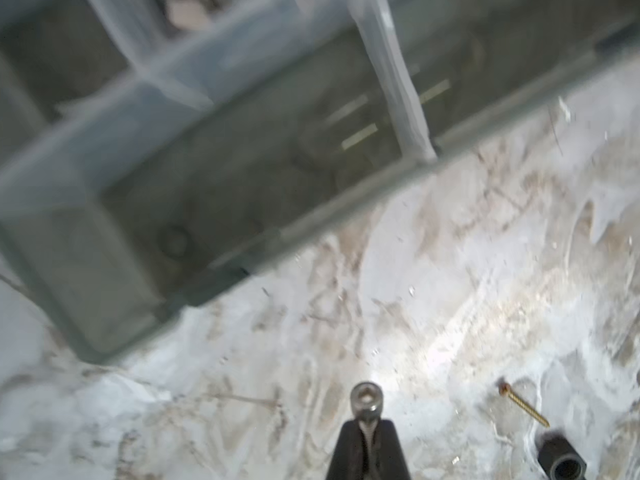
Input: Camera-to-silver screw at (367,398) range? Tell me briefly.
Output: Roughly 3.7 inches.
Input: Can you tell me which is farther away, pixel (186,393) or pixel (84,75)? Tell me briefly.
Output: Pixel (186,393).
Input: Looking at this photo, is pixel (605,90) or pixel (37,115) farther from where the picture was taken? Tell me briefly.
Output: Pixel (37,115) is deeper.
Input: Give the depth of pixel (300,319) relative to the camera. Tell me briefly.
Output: 7.1 inches or so.
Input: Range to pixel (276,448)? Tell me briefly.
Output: I'd say 7.7 inches.
